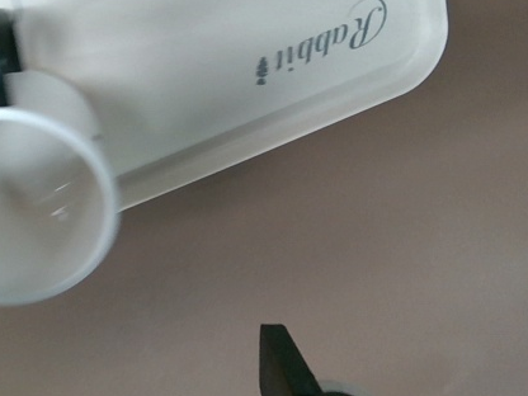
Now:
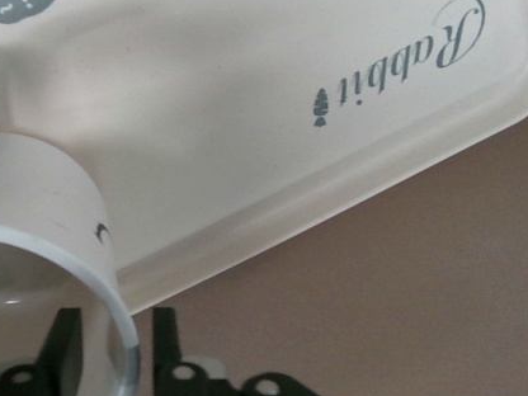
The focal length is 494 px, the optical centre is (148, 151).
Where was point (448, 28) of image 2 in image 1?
[359, 20]
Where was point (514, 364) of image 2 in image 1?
[401, 283]
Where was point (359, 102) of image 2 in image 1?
[291, 69]
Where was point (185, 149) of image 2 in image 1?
[161, 93]
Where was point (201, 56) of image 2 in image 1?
[176, 26]
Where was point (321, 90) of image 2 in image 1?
[263, 58]
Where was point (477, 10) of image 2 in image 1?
[381, 8]
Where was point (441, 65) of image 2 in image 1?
[352, 47]
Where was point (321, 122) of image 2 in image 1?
[262, 82]
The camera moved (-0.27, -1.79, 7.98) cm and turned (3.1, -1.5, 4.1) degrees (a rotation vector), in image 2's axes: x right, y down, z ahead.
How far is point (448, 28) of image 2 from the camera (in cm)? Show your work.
Same point in image 1: (359, 20)
Lens distortion: small
Without the rotation = (359, 20) rotated by (-3.1, 1.5, -4.1) degrees = (362, 32)
Parallax in x = 362 − 448 = -86 px
Pixels from centre = 362 − 148 = 214 px
Depth = (focal length × move right − pixels from centre × move ahead) / parallax = (494 × (-0.27) − 214 × 7.98) / (-86) = (-133.38 − 1707.72) / (-86) = -1841.1 / (-86) = 21.4 cm
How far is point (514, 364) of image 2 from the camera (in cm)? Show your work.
Same point in image 1: (401, 283)
Lens distortion: small
Without the rotation = (401, 283) rotated by (-3.1, 1.5, -4.1) degrees = (432, 295)
Parallax in x = 432 − 514 = -82 px
Pixels from centre = 432 − 148 = 284 px
Depth = (focal length × move right − pixels from centre × move ahead) / parallax = (494 × (-0.27) − 284 × 7.98) / (-82) = (-133.38 − 2266.32) / (-82) = -2399.7 / (-82) = 29.3 cm
